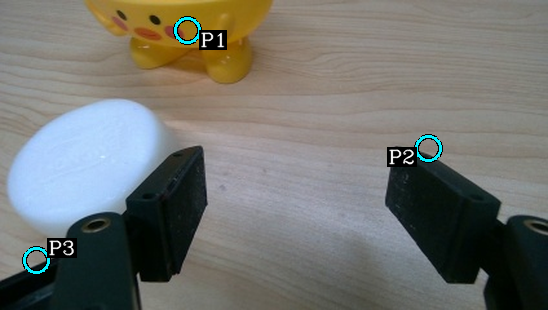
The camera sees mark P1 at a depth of 0.146 metres.
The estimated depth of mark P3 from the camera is 0.128 metres.
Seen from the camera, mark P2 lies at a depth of 0.145 metres.
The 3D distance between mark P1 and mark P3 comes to 0.132 metres.
